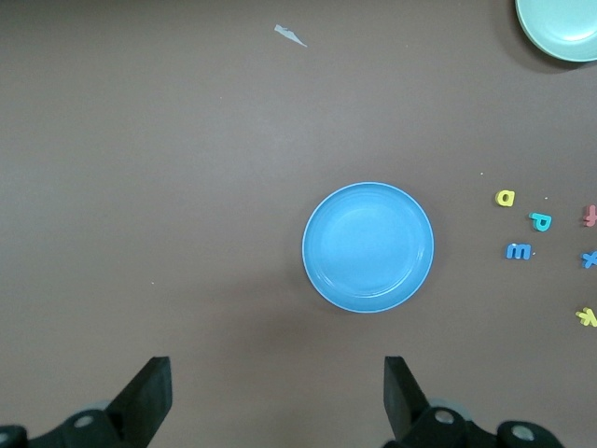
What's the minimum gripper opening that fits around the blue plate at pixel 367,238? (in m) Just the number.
0.195

